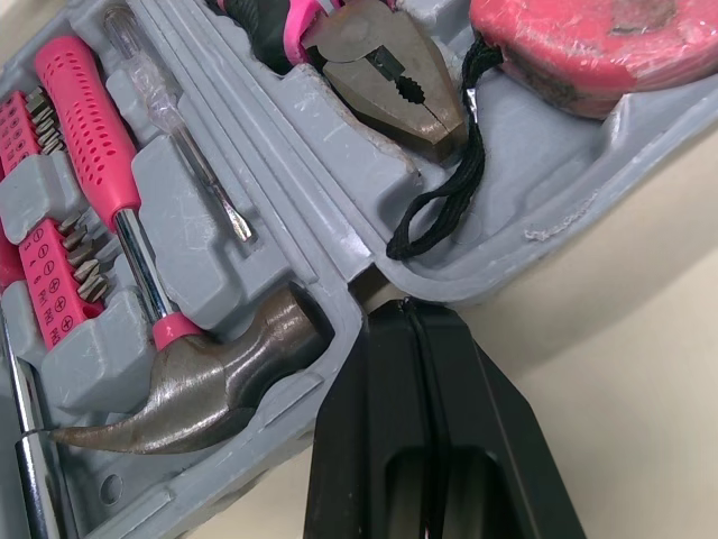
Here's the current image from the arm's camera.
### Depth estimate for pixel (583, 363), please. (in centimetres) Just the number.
9.7

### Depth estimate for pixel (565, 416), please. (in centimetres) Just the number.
9.6

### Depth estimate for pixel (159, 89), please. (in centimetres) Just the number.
15.1

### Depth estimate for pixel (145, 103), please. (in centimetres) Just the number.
15.4

